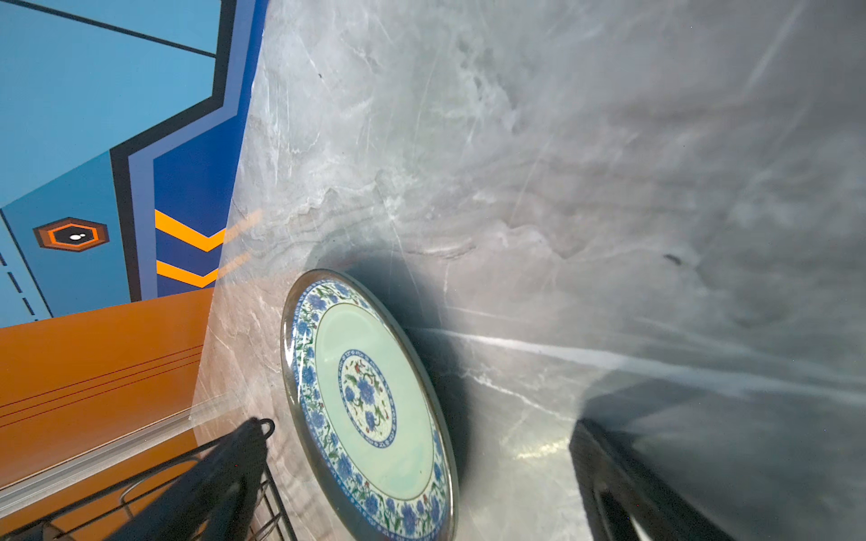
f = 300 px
Compute the depth of the cream round plate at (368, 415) in camera coordinates.
A. 4.7 centimetres B. 2.4 centimetres C. 9.1 centimetres D. 17.6 centimetres
D.
Operator check: the cream round plate left or right of TCP?
A. right B. left
B.
